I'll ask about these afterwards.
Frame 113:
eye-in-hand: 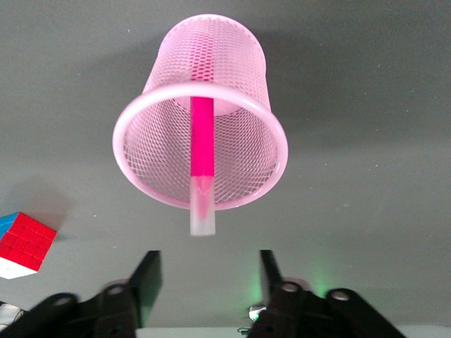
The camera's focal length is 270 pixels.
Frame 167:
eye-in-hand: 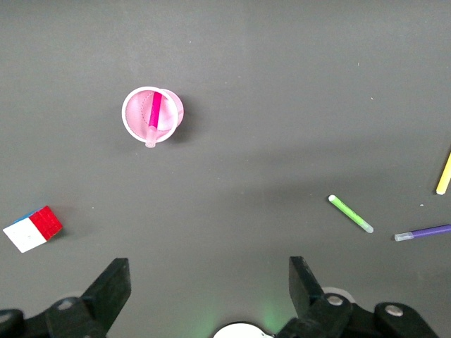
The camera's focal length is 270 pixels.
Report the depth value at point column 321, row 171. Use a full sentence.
From where the picture was taken, point column 321, row 171 is about 576 millimetres away.
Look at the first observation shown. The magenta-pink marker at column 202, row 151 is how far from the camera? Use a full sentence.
The magenta-pink marker at column 202, row 151 has a depth from the camera of 157 millimetres.
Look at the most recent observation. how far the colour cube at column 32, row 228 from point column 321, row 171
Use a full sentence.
From the colour cube at column 32, row 228 to point column 321, row 171 it is 594 millimetres.
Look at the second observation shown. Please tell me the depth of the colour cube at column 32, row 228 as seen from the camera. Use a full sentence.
The colour cube at column 32, row 228 lies at roughly 531 millimetres from the camera.
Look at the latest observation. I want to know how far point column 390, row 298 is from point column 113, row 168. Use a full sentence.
From point column 390, row 298 to point column 113, row 168 it is 726 millimetres.
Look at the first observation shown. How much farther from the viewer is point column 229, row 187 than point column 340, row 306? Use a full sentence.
Compared with point column 340, row 306, point column 229, row 187 is farther from the lens by 77 millimetres.
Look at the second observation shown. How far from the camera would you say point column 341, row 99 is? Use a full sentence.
Along the camera's viewing axis, point column 341, row 99 is 535 millimetres out.
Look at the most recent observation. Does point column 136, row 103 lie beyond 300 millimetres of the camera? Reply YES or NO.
YES.
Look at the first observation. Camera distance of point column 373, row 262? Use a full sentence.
Measured from the camera, point column 373, row 262 is 451 millimetres away.
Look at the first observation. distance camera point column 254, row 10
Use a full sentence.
The distance between the lens and point column 254, row 10 is 176 millimetres.
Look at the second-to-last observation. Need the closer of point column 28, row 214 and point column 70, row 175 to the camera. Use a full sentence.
Weighing point column 28, row 214 against point column 70, row 175 for camera distance, the nearer is point column 70, row 175.
